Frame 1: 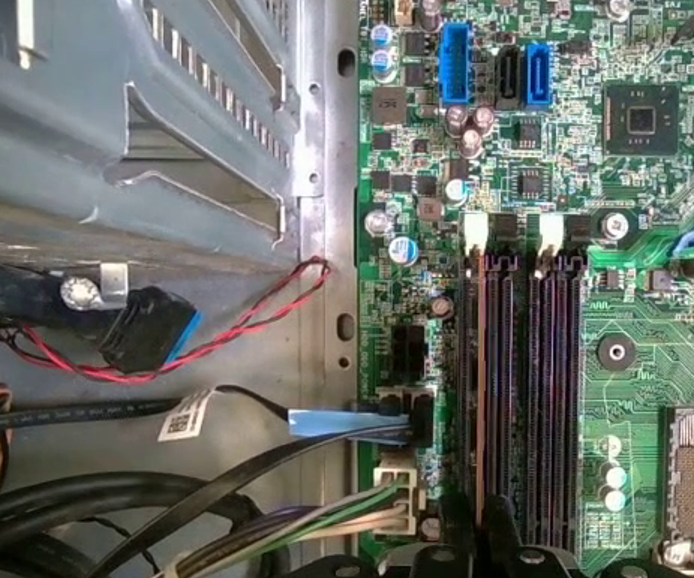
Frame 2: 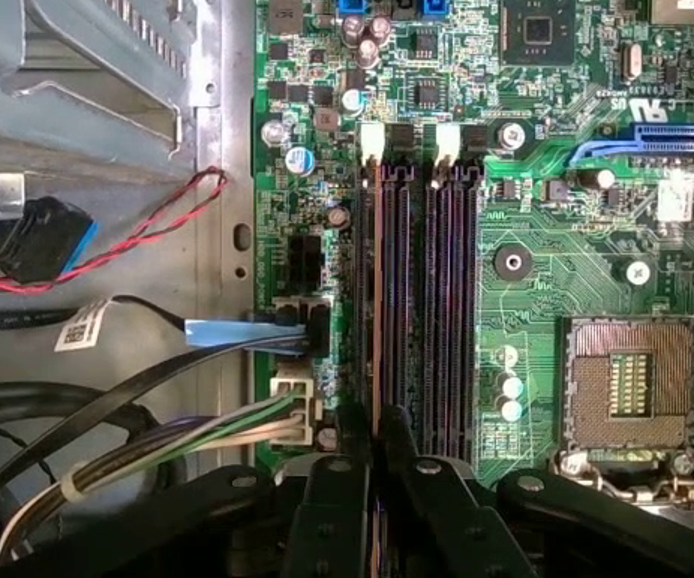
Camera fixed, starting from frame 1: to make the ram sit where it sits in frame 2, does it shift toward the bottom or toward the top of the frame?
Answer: toward the top
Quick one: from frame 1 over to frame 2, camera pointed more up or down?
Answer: down
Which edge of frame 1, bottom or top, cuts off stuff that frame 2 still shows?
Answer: bottom
